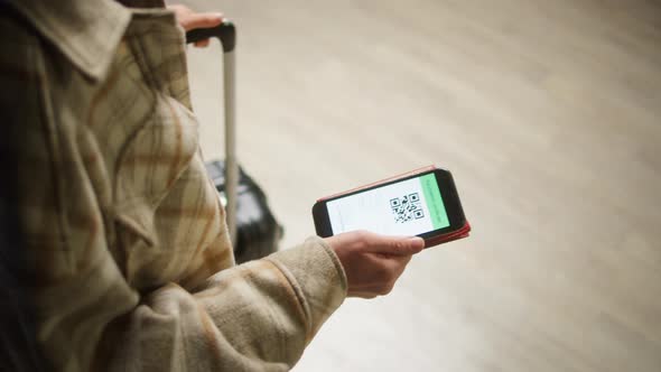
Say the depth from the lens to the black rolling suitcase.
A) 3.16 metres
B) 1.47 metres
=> B) 1.47 metres
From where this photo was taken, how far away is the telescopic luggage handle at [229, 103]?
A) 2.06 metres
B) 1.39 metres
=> B) 1.39 metres
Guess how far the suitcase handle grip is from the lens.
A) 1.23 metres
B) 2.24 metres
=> A) 1.23 metres
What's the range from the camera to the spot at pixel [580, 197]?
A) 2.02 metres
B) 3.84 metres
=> A) 2.02 metres
